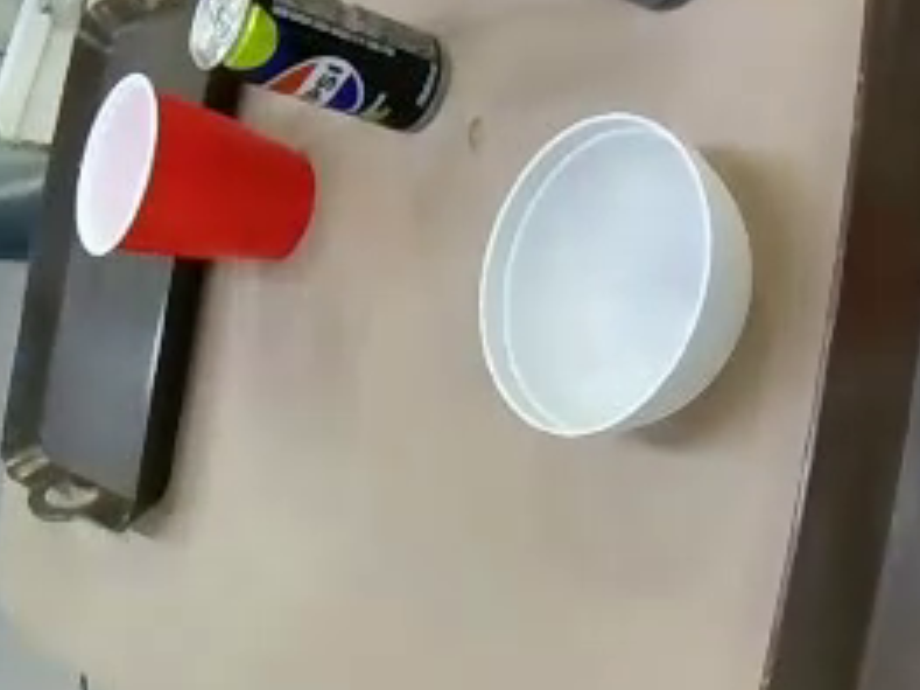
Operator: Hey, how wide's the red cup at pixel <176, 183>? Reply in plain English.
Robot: Something like 3.1 inches.
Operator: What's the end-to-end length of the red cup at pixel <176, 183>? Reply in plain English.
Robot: I'd put the red cup at pixel <176, 183> at 4.9 inches.
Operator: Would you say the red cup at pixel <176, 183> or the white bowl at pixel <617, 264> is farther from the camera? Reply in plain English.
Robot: The red cup, it's more distant.
